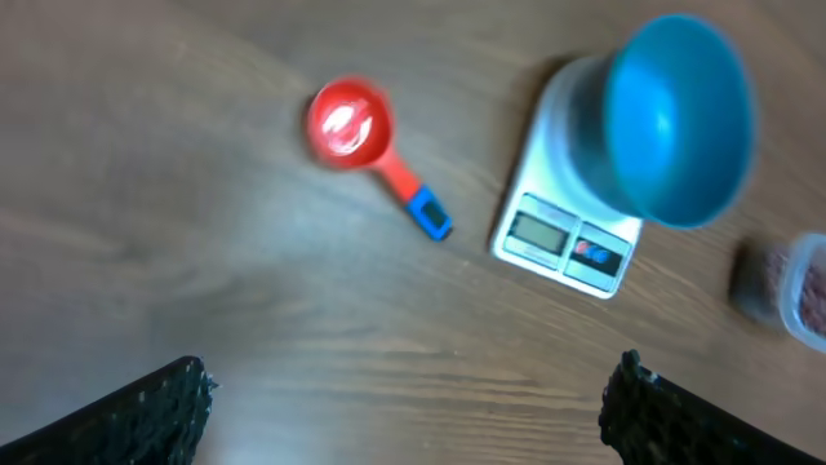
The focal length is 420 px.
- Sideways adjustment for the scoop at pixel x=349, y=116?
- 5.0 cm to the left
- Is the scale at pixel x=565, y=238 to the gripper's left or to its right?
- Right
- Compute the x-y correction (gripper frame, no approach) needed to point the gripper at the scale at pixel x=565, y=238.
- 14.5 cm to the right, then 10.8 cm down
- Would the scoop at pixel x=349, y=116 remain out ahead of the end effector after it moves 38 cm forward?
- No
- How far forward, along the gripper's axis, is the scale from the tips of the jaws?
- 28.8 cm
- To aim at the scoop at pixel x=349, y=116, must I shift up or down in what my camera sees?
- Up
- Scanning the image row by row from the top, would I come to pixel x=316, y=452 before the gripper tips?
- No
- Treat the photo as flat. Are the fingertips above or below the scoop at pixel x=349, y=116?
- Below
